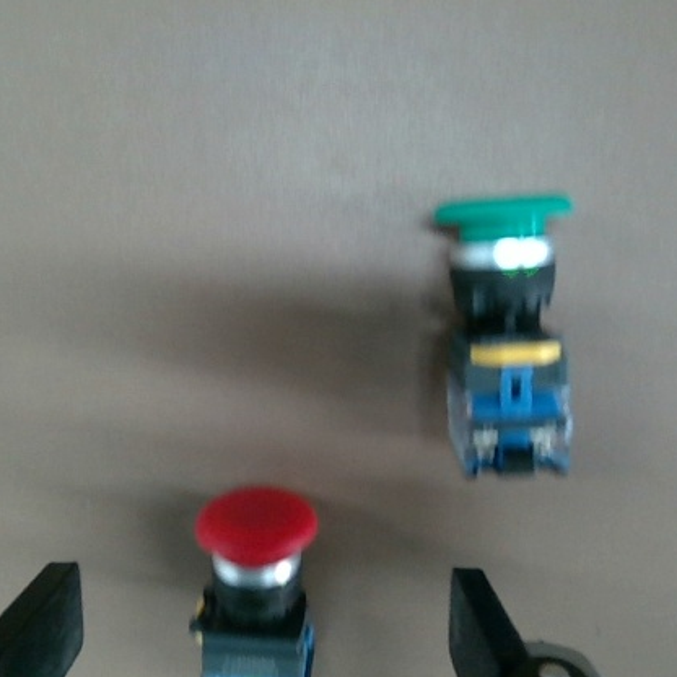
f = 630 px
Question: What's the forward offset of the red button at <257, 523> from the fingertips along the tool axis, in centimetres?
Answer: ~3.4 centimetres.

